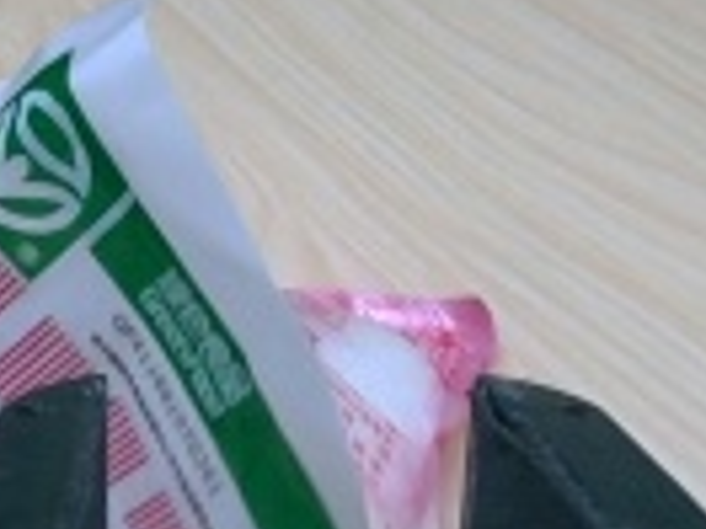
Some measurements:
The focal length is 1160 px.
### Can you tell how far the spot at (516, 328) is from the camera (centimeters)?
30.8 cm

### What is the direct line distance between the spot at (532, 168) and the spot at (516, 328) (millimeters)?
71 mm

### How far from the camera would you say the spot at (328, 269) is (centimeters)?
32.0 cm

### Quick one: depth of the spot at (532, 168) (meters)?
0.362 m

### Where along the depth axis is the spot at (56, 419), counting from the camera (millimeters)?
92 mm

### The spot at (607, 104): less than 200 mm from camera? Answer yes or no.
No

